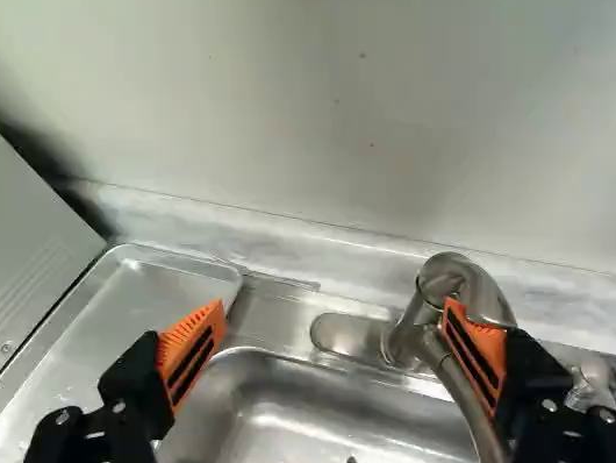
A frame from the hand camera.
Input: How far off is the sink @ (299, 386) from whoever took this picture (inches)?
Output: Roughly 16.9 inches.
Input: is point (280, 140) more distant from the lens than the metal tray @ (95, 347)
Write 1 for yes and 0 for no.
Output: 0
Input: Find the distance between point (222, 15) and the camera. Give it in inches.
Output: Roughly 9.0 inches.
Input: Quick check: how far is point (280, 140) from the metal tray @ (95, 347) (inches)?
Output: Roughly 14.7 inches.
